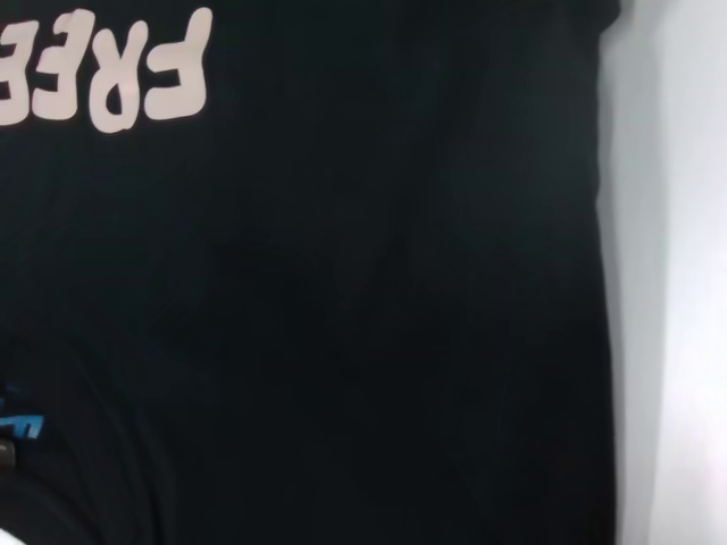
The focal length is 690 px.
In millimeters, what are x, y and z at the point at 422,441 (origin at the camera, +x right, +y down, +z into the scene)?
(17, 54, 224)

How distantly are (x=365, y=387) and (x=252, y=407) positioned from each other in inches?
1.90

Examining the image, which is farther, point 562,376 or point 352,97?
point 352,97

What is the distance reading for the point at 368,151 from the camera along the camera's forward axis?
0.247m

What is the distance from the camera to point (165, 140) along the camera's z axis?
0.976 ft

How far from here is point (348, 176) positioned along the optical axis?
250 millimetres

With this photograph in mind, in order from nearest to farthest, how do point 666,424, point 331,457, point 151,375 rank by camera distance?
1. point 666,424
2. point 331,457
3. point 151,375

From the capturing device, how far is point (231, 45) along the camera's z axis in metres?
0.287

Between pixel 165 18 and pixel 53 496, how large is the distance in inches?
8.44

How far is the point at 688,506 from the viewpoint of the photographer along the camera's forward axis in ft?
0.604

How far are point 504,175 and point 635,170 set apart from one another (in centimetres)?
3.9

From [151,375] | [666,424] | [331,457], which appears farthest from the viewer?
[151,375]

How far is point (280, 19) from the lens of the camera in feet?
0.906

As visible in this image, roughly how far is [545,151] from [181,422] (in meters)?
0.171

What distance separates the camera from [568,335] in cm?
20.5

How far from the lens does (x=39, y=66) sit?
346 mm

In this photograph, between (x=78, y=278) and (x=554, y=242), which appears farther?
(x=78, y=278)

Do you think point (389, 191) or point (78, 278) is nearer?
point (389, 191)

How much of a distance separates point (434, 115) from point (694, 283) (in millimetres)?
99

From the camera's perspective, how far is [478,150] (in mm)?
226

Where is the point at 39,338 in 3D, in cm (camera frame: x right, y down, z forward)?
(-15.2, 3.0, 31.8)

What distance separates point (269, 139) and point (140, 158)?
0.070m

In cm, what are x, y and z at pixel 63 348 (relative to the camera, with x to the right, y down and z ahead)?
(-13.7, 3.3, 31.0)
